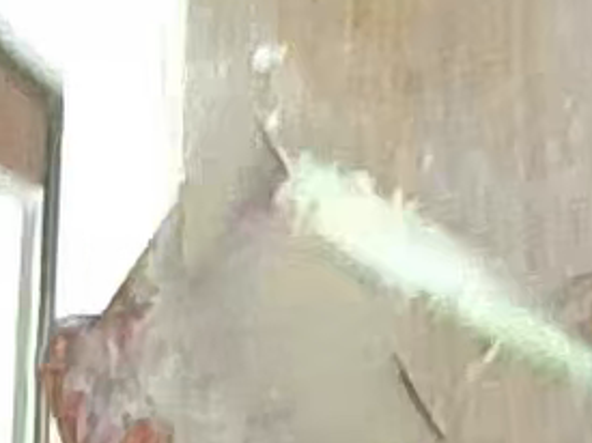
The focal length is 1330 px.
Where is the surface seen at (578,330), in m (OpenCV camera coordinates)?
(0.065, 0.025, 0.304)

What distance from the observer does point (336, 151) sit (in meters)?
1.162

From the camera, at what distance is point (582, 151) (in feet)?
3.752

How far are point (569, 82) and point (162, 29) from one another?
0.360 meters

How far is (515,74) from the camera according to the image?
3.791ft

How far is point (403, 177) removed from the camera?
1.153 metres

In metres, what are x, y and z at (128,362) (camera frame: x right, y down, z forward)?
(-0.054, 0.045, 0.432)

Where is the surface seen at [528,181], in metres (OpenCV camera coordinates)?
(0.203, -0.035, 1.150)

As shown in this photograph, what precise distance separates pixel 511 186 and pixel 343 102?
0.165 metres

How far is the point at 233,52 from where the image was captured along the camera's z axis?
46.21 inches

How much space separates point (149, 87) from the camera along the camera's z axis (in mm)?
1162

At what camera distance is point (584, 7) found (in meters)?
1.153

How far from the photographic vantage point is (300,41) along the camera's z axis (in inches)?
46.18

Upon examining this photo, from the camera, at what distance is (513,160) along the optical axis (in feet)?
3.786
